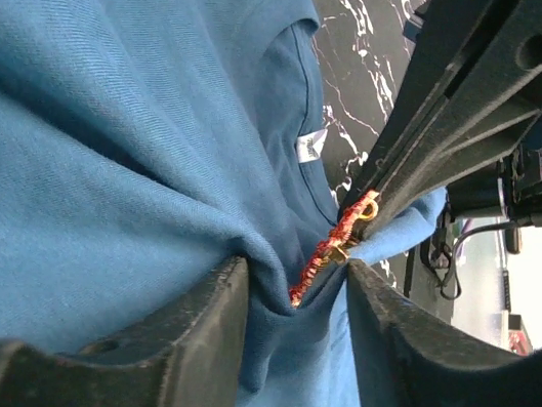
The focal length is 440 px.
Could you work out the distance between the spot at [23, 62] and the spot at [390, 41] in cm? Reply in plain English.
34.8 cm

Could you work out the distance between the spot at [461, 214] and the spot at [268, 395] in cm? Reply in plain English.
35.0 cm

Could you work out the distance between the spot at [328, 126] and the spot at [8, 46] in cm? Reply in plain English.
20.0 cm

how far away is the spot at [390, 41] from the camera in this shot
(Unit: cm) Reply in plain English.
I'd say 38.7 cm.

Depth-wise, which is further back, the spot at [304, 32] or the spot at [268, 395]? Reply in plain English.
The spot at [304, 32].

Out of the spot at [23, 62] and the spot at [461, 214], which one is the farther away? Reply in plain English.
That's the spot at [461, 214].

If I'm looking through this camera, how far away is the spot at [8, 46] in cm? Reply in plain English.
9.7 cm or so.

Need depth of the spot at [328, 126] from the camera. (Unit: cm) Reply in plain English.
Estimated at 27.4 cm.

